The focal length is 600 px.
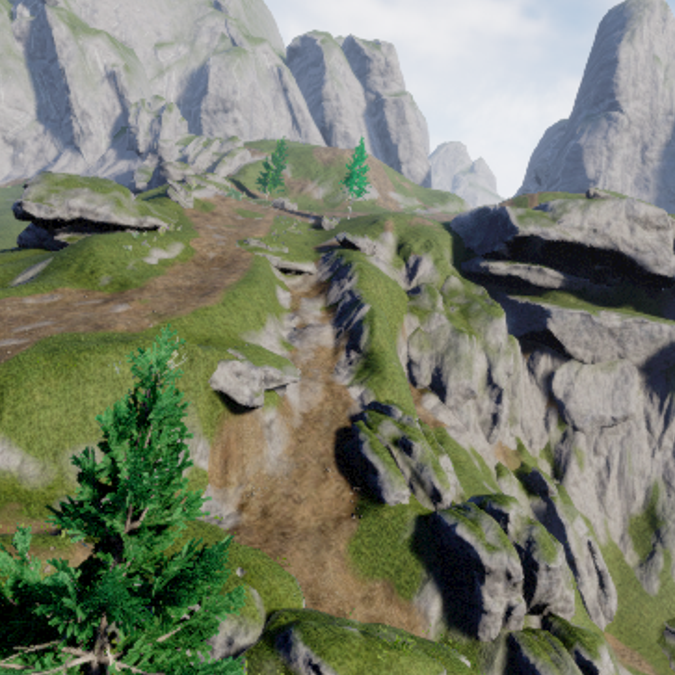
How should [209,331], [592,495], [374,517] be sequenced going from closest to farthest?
[374,517] → [209,331] → [592,495]

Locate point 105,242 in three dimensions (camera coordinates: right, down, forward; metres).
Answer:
(-18.89, -8.10, 51.39)

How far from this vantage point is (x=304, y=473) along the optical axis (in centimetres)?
3780

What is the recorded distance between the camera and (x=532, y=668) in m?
28.9

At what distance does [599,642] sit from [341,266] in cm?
3896

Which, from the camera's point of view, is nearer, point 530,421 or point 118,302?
point 118,302

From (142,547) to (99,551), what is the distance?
2030 millimetres

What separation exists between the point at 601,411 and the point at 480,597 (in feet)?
122

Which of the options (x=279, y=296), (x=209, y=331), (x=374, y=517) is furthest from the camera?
(x=279, y=296)

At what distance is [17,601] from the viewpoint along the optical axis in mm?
10337

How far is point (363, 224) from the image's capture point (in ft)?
236

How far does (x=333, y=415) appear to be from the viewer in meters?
41.9

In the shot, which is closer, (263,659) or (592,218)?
(263,659)

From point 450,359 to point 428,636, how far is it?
29099 mm

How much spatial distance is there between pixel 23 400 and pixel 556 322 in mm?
49751

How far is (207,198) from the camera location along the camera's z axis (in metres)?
73.2

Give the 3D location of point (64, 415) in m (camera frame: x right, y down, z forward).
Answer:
(-13.78, 3.80, 33.12)

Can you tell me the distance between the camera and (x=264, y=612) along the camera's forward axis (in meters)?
22.9

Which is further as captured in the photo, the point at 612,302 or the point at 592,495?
the point at 612,302

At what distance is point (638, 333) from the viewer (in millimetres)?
62087

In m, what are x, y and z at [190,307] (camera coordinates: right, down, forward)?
(-10.16, -2.32, 43.83)

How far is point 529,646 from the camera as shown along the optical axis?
29.6 m

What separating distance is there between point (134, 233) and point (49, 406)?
2477 centimetres
